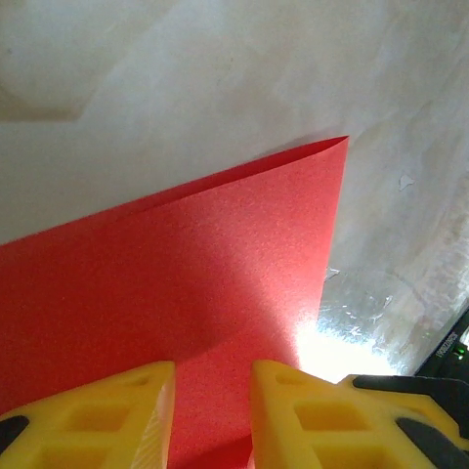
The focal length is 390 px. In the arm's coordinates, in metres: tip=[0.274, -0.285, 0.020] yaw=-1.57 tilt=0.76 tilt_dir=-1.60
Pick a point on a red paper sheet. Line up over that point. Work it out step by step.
Red paper sheet: at (203, 280)
Going straight down, the gripper lands at: (195, 365)
Offset right in the image ≈ 0.002 m
Offset up in the image ≈ 0.025 m
Image right, in the arm's axes = (cos(yaw), sin(yaw)) = (cos(-1.57), sin(-1.57)) = (0.001, -1.000)
Image up, in the arm's axes = (-sin(yaw), cos(yaw)) = (1.000, 0.001)
Move = offset right × image right + offset up × image up = 0.002 × (0.001, -1.000) + 0.025 × (1.000, 0.001) = (0.025, -0.002) m
Goal = tip + move = (0.274, -0.285) + (0.025, -0.002) = (0.299, -0.287) m
Length of the move = √(0.025² + (-0.002)²) = 0.025 m
Already lined up (within 0.02 m)? 0.025 ≥ 0.02, so no
